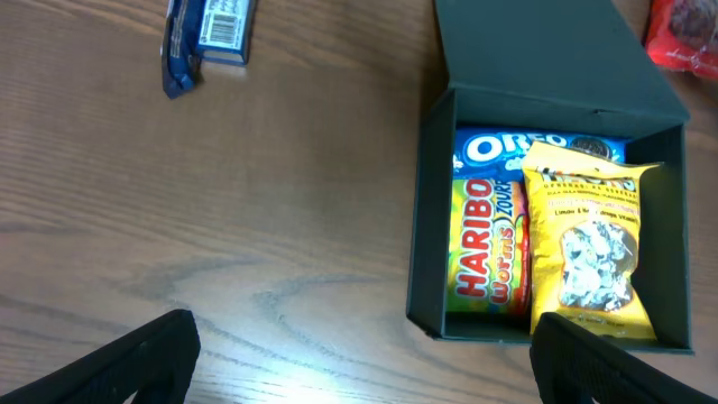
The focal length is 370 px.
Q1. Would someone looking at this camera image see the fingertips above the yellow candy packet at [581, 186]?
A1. no

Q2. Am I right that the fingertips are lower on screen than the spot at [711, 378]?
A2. no

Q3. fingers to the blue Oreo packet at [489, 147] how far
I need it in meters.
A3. 0.245

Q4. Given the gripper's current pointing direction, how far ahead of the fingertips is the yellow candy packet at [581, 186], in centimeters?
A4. 20.3

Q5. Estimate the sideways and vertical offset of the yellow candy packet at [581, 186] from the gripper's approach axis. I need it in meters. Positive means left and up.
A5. [-0.181, -0.047]

